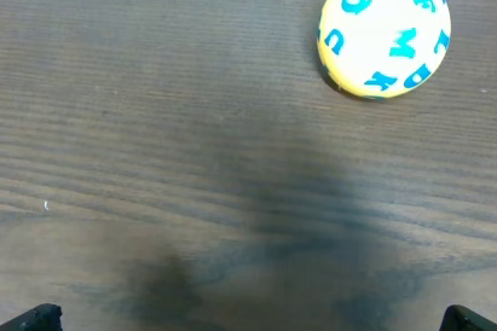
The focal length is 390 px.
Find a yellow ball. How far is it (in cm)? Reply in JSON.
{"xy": [385, 19], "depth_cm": 17.4}
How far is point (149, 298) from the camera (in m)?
0.18
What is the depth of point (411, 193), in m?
0.20
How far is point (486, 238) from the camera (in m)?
0.19
